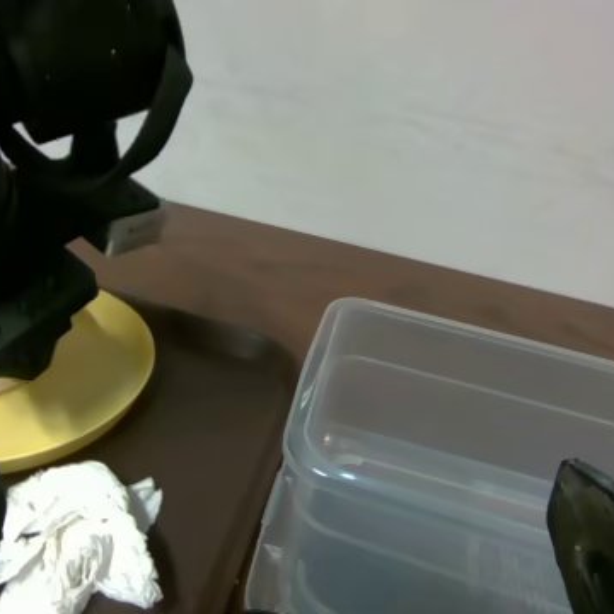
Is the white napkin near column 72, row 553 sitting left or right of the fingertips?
Left.
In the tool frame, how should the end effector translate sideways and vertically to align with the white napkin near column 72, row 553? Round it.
Left by 3 inches, then down by 5 inches.
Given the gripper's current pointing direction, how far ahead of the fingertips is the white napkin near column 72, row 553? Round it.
4 inches.
